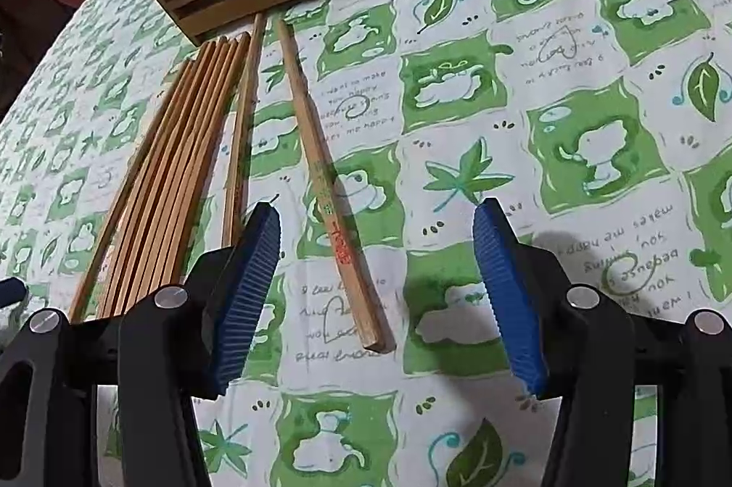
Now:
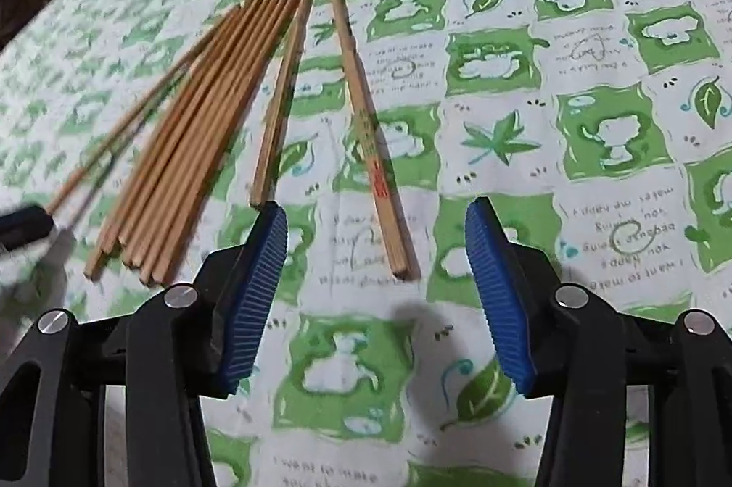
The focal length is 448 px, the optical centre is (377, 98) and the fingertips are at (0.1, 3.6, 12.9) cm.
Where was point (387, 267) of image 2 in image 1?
[358, 341]
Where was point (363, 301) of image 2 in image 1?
[341, 377]
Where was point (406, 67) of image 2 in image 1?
[360, 104]
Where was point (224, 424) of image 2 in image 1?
out of view
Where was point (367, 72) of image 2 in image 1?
[320, 115]
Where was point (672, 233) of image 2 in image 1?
[676, 261]
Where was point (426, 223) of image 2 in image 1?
[396, 285]
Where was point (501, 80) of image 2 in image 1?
[462, 102]
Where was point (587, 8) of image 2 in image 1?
out of view
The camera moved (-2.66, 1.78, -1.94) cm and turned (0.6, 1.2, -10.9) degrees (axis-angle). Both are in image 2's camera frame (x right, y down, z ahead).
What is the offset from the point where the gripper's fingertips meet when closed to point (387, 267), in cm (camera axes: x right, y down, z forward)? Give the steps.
Match in image 1: (358, 341)
Lens distortion: noticeable, but triangulation still works here
Without the rotation = (358, 341) rotated by (-0.6, -1.2, 10.9) degrees = (302, 339)
Shift in x = 302 - 387 = -85 px
Pixels from centre = 302 - 377 = -75 px
Depth = (focal length · move right - pixels from centre · move ahead) / shift = (448 · (-2.66) - (-75) · (-1.94)) / (-85) = (-1191.68 - 145.5) / (-85) = -1337.18 / (-85) = 15.7 cm
Right of the camera ≈ 0.3 cm
Down from the camera ≈ 6.3 cm
From the fingertips = (right, down, depth) - fingertips = (0.3, 6.3, 15.7) - (0.1, 3.6, 12.9) = (0.2, 2.7, 2.8) cm
Between the fingers? no
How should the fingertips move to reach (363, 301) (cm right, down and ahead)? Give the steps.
Match in image 1: (341, 377)
Lens distortion: too large to triangulate
Estimated depth ≈ 14.1 cm
Right of the camera ≈ -0.5 cm
Down from the camera ≈ 6.9 cm
From the fingertips = (right, down, depth) - fingertips = (-0.5, 6.9, 14.1) - (0.1, 3.6, 12.9) = (-0.6, 3.3, 1.2) cm
Between the fingers? no
